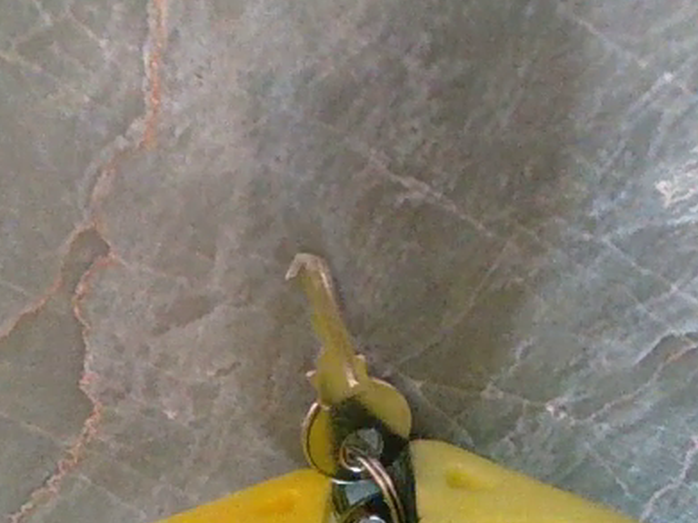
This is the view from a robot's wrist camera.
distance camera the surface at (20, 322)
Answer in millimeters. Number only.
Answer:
94
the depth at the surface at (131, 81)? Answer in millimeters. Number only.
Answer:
76
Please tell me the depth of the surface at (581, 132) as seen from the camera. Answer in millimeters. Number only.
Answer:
72
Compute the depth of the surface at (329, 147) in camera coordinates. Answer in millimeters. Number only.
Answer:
76
